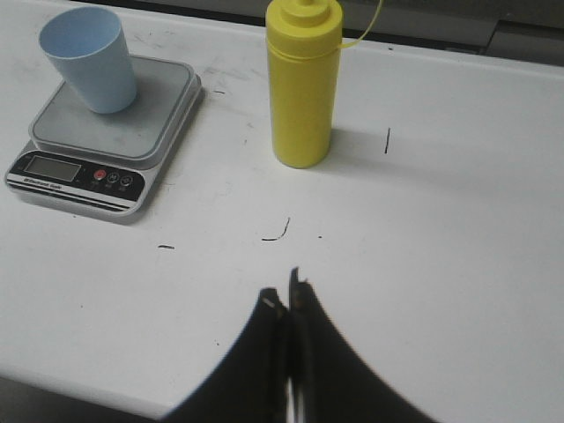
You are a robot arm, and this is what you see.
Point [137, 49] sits 57.5 cm from the camera.
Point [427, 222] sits 43.0 cm from the camera.
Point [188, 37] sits 58.9 cm from the camera.
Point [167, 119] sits 45.5 cm from the camera.
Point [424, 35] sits 56.7 cm from the camera.
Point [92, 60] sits 38.8 cm from the camera.
